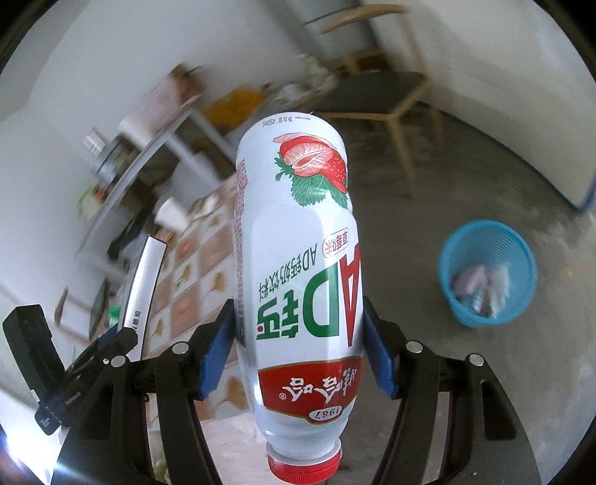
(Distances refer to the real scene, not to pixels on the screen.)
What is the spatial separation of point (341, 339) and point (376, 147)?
4.089 feet

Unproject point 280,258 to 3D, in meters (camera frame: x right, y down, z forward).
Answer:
(-0.006, 0.005, 0.091)

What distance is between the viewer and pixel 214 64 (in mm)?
1476

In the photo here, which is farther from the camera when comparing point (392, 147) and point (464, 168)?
point (392, 147)

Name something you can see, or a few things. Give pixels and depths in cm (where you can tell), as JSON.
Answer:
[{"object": "white strawberry drink bottle", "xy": [298, 261], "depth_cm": 8.9}, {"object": "blue basket", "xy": [488, 313]}]

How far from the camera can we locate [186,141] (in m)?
1.681

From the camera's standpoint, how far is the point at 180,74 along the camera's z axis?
4.499 ft

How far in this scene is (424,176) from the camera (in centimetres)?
85.0

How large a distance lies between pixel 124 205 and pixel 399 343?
2323 millimetres

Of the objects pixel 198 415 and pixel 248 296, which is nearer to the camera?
pixel 248 296

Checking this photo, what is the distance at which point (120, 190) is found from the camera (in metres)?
0.904

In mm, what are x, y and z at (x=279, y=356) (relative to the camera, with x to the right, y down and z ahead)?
(-6, 45, 85)

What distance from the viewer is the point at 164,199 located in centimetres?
142.9

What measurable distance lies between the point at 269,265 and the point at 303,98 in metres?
1.535

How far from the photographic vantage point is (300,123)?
108mm

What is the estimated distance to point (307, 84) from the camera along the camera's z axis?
4.585 ft

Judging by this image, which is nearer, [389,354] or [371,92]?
[389,354]
